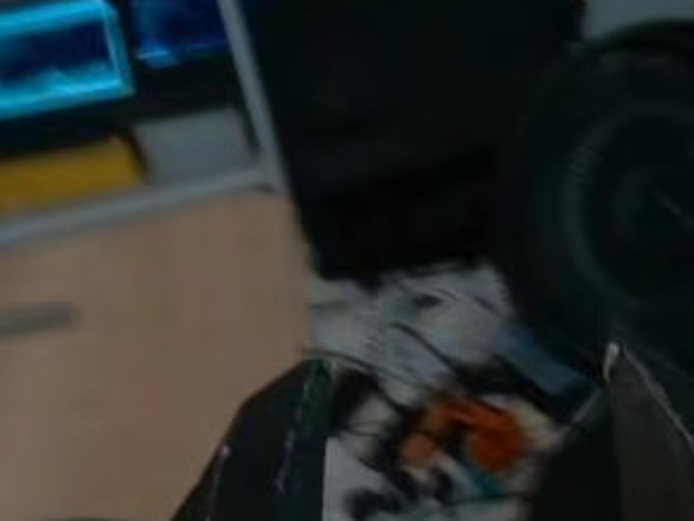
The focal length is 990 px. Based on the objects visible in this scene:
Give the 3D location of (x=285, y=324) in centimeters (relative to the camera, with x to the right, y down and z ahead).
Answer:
(-3.1, 3.3, 50.7)

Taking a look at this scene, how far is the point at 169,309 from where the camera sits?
536mm

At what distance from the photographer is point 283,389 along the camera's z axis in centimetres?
11.0

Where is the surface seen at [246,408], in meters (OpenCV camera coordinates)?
(-0.011, 0.016, 0.110)

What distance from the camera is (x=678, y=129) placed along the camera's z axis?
2.926 feet

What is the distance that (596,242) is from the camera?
0.902 m

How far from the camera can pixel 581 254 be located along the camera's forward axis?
0.902 meters

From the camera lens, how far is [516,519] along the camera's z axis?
116.0 cm

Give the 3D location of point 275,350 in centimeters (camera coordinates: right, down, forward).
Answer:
(-3.5, 4.5, 49.3)

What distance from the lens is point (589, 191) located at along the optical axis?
904 mm

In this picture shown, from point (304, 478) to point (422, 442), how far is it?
117.8cm

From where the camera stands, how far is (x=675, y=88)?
888mm

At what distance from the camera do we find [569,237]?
0.904m
